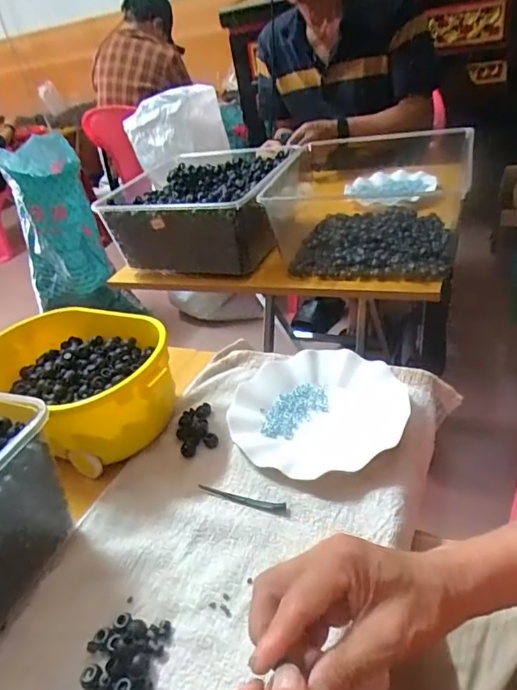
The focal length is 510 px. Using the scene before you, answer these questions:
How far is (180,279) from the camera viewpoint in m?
0.900

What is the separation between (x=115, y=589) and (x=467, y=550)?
27.7 centimetres

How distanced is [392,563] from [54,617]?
0.274m

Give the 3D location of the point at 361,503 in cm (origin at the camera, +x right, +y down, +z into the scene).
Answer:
(9.2, 14.0, 44.9)

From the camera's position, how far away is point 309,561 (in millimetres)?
318

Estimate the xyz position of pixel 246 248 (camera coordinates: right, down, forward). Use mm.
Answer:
(-20, -160, 840)

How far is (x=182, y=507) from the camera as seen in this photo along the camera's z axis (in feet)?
1.547

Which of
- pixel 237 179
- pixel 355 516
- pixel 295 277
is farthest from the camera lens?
pixel 237 179

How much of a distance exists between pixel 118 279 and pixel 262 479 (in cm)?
58.3

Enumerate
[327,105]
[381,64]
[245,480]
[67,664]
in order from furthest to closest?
[327,105] > [381,64] > [245,480] > [67,664]

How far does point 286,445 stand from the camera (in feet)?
1.709

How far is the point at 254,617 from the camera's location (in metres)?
0.311

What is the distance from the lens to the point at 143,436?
21.02 inches

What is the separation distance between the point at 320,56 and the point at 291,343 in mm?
731

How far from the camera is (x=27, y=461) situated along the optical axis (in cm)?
40.1

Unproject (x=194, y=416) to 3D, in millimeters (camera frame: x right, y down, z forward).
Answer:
(-72, 81, 572)

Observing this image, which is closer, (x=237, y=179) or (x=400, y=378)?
(x=400, y=378)

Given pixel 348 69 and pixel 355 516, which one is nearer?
pixel 355 516

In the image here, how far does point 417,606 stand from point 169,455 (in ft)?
1.013

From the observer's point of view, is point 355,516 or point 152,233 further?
point 152,233

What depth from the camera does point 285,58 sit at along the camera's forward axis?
1.289 m

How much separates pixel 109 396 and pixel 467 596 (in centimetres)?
33.4

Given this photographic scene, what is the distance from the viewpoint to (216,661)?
363mm
